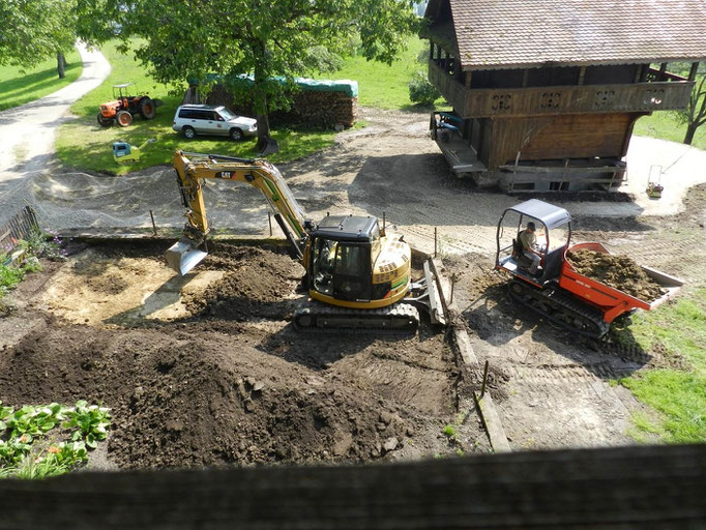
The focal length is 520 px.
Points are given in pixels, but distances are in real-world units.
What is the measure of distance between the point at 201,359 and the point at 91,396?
7.01 ft

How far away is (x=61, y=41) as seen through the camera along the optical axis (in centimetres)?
3306

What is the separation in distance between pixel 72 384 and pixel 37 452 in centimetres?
170

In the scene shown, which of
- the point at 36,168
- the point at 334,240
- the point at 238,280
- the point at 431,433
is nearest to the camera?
the point at 431,433

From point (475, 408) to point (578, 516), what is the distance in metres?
7.88

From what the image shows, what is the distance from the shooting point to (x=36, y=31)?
28.6 m

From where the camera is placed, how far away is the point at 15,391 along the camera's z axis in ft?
31.3

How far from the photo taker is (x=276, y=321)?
1237cm

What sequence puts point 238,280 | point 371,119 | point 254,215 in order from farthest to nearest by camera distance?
point 371,119, point 254,215, point 238,280

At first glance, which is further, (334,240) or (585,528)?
(334,240)

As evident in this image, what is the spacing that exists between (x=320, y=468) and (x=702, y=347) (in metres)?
11.8

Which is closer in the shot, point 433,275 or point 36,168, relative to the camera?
point 433,275

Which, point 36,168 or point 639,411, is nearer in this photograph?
point 639,411

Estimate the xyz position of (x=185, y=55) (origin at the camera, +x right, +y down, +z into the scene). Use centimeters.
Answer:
(-577, -723, 1789)

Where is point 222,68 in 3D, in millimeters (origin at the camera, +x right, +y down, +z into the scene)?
(-5015, -7513, 19859)

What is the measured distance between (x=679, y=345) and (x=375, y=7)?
15.5 metres

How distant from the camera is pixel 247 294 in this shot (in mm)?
13000

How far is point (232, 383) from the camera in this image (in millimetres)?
8984

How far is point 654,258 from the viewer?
15.0 metres

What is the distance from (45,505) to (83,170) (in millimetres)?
22618

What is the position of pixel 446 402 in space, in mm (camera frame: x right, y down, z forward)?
(1742, 2550, 9641)

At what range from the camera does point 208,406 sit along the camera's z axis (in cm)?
864

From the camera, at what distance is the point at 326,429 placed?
8570mm
